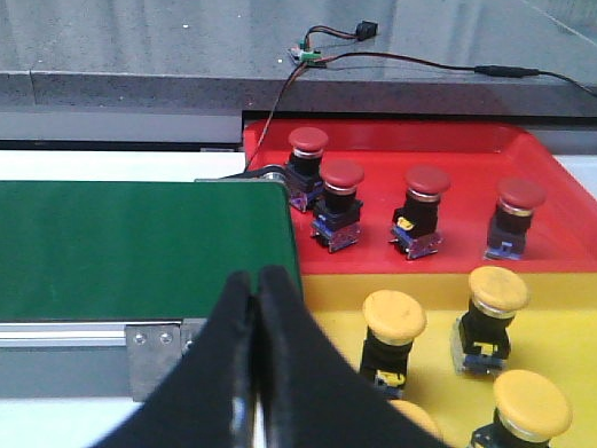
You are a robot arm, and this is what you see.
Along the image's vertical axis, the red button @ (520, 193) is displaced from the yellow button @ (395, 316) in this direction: up.
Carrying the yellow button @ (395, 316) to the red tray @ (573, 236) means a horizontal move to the right in the frame.
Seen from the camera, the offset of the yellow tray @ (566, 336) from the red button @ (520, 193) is 0.9 in to the right, 4.2 in down and 0.9 in back.
